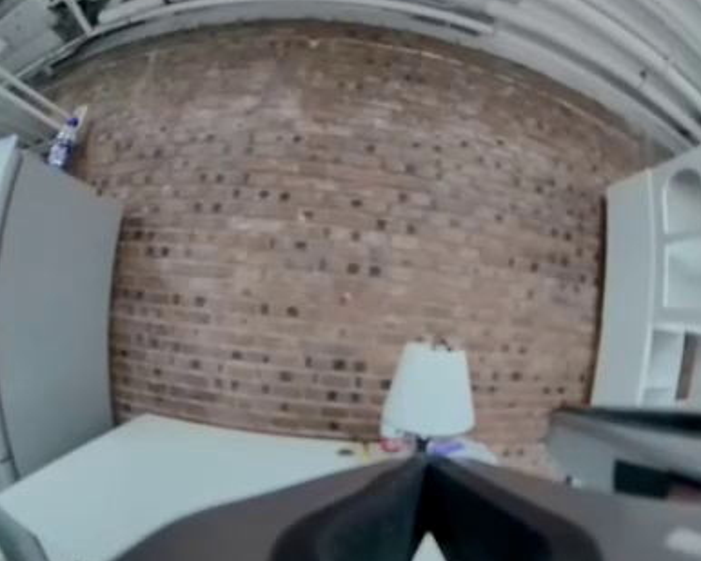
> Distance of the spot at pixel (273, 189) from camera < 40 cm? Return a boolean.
false
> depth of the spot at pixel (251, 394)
96.7 cm
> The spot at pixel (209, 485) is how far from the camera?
52.9 cm
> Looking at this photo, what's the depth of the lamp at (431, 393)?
51.4 cm
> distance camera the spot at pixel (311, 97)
108.1 cm
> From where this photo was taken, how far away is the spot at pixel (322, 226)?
101.6 cm
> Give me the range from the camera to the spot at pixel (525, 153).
101.5 cm
